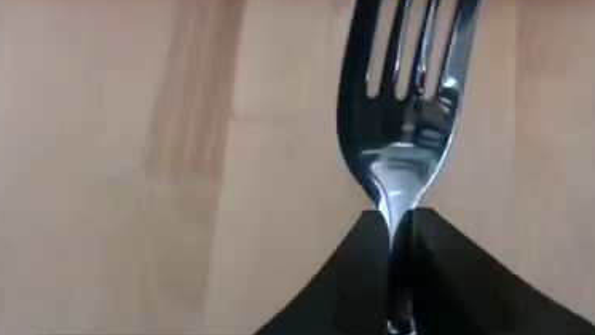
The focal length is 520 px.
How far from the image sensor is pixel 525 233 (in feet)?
0.50

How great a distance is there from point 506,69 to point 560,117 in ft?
0.07

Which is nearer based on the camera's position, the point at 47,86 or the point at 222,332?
the point at 222,332

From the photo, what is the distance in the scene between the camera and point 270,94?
0.564ft

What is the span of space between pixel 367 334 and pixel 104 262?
13.3 centimetres

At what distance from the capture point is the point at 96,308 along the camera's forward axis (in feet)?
0.55

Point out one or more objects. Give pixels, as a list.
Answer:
- pink-red-handled metal fork (415, 61)

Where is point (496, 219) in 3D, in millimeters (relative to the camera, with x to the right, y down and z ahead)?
(61, 16, 154)

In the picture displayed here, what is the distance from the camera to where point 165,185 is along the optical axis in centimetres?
17.2

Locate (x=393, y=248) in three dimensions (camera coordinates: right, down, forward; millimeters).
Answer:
(17, 14, 89)

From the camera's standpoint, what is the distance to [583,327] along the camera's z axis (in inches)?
2.28

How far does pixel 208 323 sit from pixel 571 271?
111mm

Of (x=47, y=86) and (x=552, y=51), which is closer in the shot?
(x=552, y=51)

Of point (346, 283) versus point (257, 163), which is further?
point (257, 163)

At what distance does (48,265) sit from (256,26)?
0.340ft

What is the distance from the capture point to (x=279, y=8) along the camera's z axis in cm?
17.7

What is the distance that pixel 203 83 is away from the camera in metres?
0.18

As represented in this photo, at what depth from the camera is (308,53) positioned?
0.565 feet
